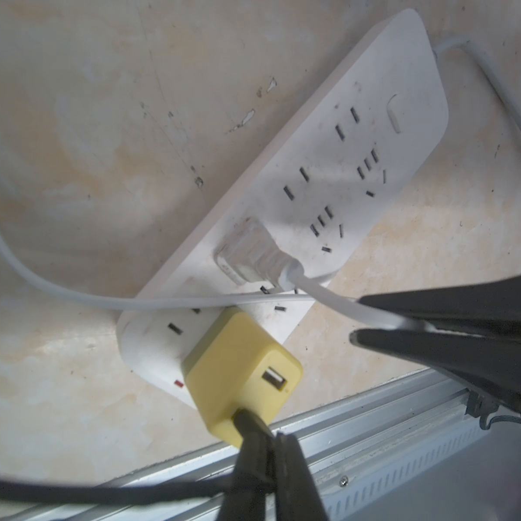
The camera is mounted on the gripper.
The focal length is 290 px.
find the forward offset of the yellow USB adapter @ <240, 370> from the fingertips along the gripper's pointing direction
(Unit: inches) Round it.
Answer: 1 inch.
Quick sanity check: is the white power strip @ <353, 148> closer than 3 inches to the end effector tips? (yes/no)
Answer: No.
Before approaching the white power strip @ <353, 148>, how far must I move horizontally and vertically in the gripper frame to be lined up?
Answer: The gripper should go 2.1 inches right and 2.8 inches up.
